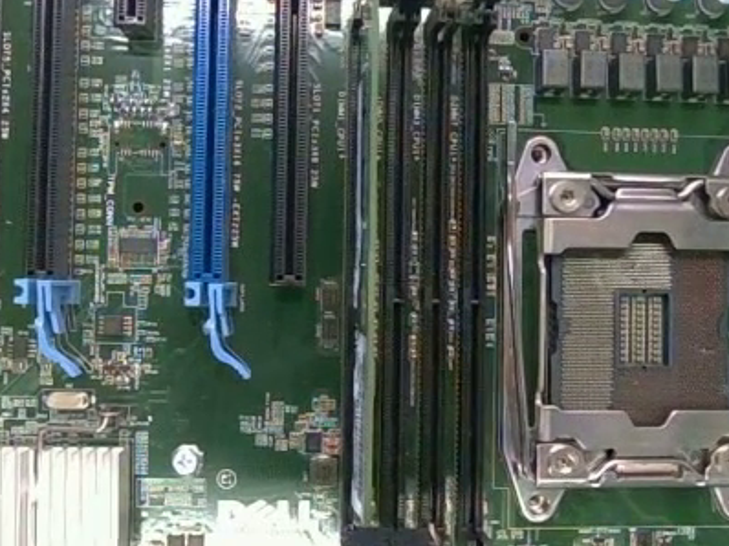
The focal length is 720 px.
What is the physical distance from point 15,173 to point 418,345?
11.5 cm

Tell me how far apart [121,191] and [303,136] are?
0.050m

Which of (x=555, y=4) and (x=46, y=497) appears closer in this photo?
(x=46, y=497)

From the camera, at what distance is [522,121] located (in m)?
0.197

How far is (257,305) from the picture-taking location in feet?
0.622

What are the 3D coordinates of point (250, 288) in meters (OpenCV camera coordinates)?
(-0.030, 0.004, 0.190)

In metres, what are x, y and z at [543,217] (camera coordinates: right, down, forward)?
(0.047, -0.015, 0.191)

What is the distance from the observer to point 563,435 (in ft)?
0.624

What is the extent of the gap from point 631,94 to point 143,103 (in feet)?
0.430

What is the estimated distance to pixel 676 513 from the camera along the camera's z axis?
7.72 inches

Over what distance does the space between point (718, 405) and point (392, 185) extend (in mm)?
107

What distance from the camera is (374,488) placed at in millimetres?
185

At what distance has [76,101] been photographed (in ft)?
0.617

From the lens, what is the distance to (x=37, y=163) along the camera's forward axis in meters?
0.183

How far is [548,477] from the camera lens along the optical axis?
0.623ft

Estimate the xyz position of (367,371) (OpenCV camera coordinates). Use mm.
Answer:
(1, 25, 182)

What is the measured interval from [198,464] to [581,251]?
11.6 cm

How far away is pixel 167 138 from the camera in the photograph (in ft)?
0.622

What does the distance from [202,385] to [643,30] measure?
155mm
